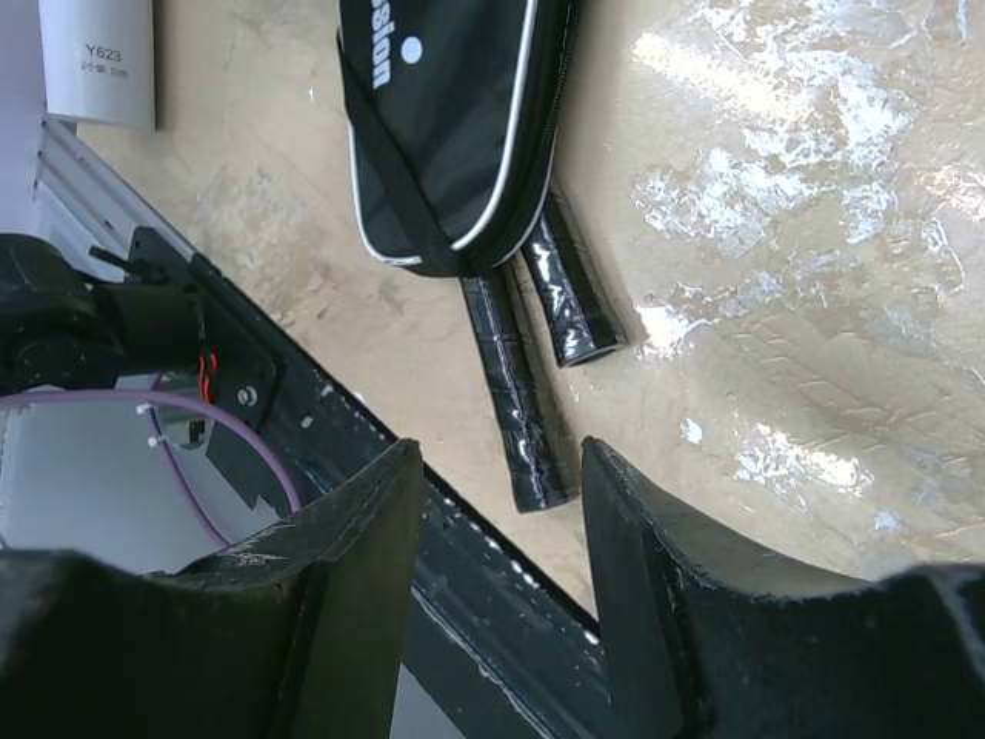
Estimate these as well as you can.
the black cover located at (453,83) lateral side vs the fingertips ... Left
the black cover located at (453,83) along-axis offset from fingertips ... 18 centimetres
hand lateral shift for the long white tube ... 27 centimetres left
